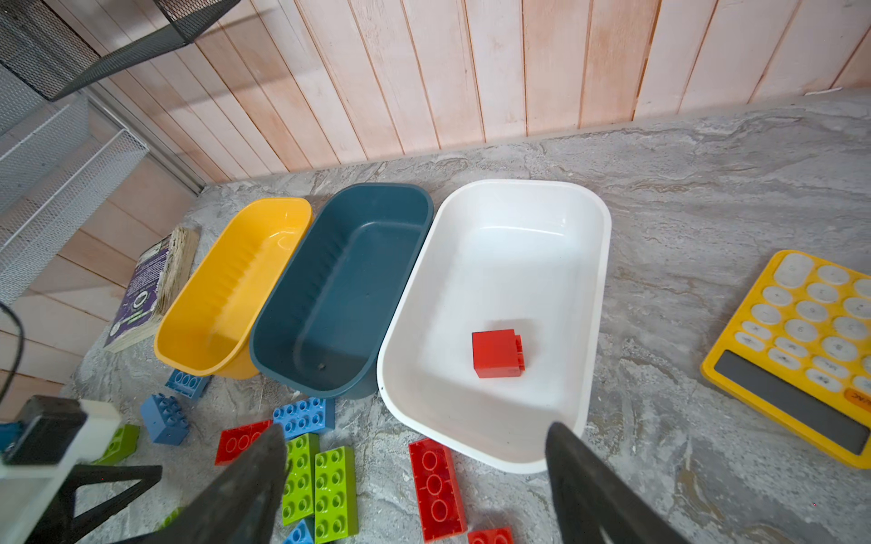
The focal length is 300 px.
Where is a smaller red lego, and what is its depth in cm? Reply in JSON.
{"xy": [497, 348], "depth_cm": 26.9}
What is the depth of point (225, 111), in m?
0.583
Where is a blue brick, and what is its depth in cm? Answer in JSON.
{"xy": [164, 420], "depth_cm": 36.4}
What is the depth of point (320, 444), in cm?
31.4
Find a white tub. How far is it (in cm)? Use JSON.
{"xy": [509, 269], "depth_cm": 33.9}
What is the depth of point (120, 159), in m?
0.540
